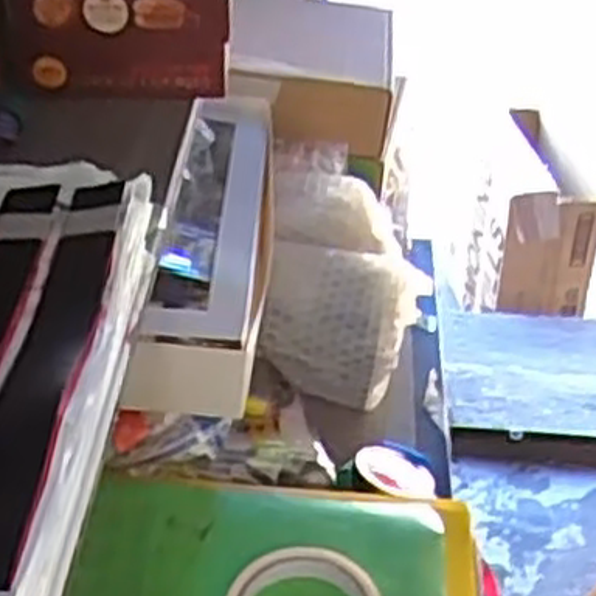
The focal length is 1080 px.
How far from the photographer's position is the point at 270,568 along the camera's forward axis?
2.216 ft

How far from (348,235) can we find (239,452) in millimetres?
208

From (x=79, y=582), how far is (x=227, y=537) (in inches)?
3.76

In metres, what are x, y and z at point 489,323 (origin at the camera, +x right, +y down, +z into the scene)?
(0.446, 0.059, 2.495)

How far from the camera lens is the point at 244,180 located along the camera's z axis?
850 millimetres

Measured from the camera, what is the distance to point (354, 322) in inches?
33.10

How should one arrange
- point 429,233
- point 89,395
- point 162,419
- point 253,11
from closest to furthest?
point 89,395 → point 162,419 → point 253,11 → point 429,233

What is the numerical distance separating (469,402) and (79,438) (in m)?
1.64

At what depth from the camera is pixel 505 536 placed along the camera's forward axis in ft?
5.91

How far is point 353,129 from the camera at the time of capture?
1038 mm

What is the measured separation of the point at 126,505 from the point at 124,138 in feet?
0.79

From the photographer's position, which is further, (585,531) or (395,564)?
(585,531)

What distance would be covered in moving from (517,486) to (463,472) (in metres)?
0.10

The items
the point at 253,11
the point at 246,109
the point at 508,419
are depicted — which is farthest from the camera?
the point at 508,419

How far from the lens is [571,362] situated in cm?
231.6

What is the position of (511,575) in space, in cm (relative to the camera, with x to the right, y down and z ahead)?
(35.0, 45.6, 174.1)

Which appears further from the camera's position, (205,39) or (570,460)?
(570,460)

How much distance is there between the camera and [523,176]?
2907 mm

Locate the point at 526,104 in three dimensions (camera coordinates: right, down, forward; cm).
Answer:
(59.7, -50.4, 280.8)

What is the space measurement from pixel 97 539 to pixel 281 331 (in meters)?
0.22

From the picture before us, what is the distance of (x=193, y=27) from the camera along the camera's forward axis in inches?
26.27

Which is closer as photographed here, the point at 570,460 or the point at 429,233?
the point at 570,460

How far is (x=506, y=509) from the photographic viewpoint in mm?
1834
